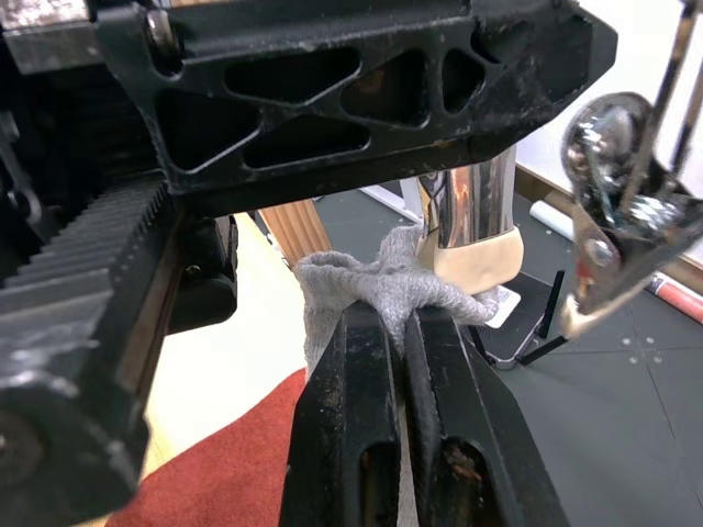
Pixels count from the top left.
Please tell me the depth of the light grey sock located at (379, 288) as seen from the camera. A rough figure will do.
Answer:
The depth is 3 inches.
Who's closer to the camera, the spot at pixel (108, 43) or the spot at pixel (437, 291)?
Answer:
The spot at pixel (108, 43), by the look of it.
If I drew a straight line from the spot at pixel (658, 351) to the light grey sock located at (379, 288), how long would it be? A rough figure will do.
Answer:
Straight line: 40 inches.
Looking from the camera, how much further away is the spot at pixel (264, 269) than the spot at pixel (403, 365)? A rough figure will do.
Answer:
That's about 13 inches.
